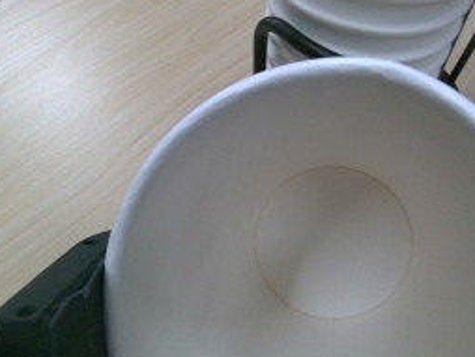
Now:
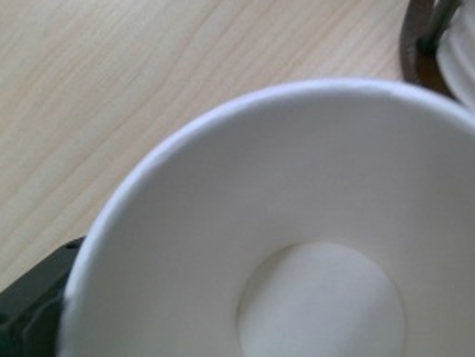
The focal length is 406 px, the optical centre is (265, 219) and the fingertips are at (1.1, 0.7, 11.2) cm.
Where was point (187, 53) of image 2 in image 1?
[118, 162]
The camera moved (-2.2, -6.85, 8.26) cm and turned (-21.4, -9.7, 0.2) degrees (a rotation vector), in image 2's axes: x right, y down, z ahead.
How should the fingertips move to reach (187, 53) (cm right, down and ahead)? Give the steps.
Same point in image 1: (118, 162)
Lens distortion: small
Without the rotation = (118, 162) rotated by (21.4, 9.7, -0.2) degrees = (178, -2)
Disparity in y = -2 - 53 = -55 px
Pixels from centre = -2 - 219 = -221 px
Depth = (focal length * move down - pixels from centre * move ahead) / disparity = (406 * (-6.85) - (-221) * 8.26) / (-55) = (-2781.1 - (-1825.46)) / (-55) = -955.64 / (-55) = 17.4 cm
Right of the camera = (x - centre x) * depth / focal length = (187 - 265) * 17.4 / 406 = -3.3 cm
Down from the camera = (y - centre y) * depth / focal length = (53 - 219) * 17.4 / 406 = -7.1 cm
From the fingertips = (right, down, depth) - fingertips = (-3.3, -7.1, 17.4) - (1.1, 0.7, 11.2) = (-4.4, -7.8, 6.2) cm
Between the fingers? no
